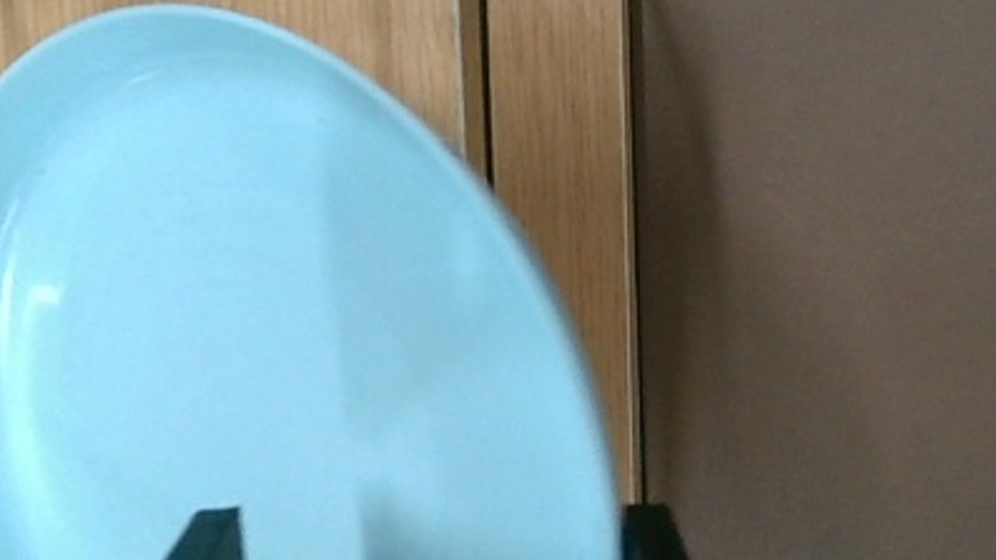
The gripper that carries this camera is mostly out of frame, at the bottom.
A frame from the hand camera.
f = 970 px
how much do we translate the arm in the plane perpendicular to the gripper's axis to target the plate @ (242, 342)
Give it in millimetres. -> 41mm left and 24mm up
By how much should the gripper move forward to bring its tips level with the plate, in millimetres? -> 41mm
